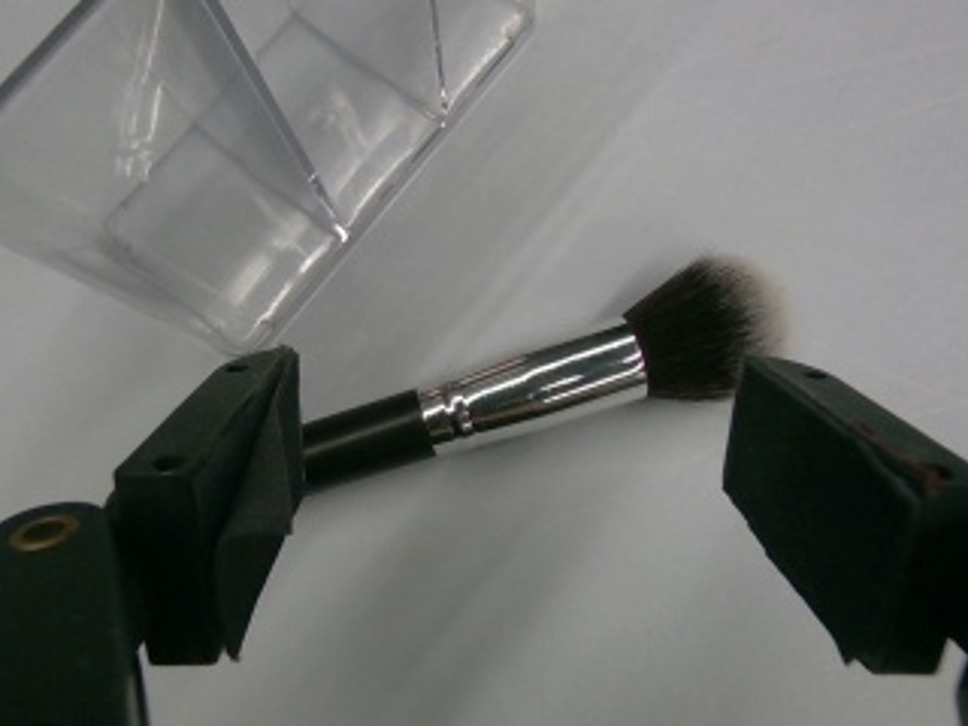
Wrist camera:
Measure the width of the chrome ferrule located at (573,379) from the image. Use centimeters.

1.6 cm.

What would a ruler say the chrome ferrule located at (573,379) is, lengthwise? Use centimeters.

5.0 cm.

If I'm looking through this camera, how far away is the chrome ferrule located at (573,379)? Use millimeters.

147 mm.

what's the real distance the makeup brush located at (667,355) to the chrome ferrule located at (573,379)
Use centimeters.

2.2 cm.

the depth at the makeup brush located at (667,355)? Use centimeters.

14.7 cm.

